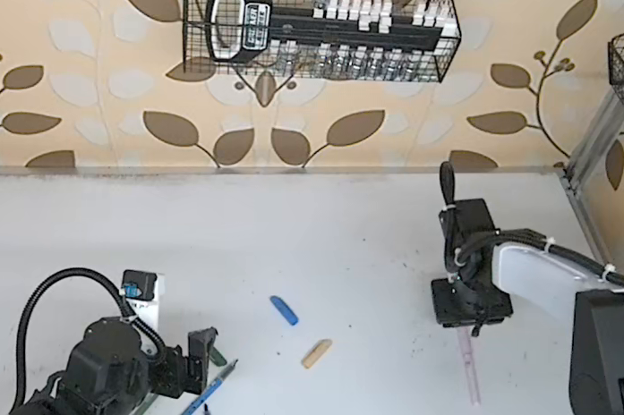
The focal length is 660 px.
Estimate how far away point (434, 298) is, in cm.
93.6
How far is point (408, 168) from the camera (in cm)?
125.7
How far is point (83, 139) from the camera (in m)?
1.205
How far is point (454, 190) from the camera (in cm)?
93.3
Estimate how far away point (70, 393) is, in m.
0.625
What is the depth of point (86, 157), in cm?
123.6
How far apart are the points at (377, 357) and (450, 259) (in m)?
0.228
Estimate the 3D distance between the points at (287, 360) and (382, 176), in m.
0.426
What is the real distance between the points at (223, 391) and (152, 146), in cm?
48.9
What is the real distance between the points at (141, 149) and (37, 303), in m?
0.551
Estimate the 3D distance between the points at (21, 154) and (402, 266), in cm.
72.2
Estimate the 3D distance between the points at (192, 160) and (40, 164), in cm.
28.9
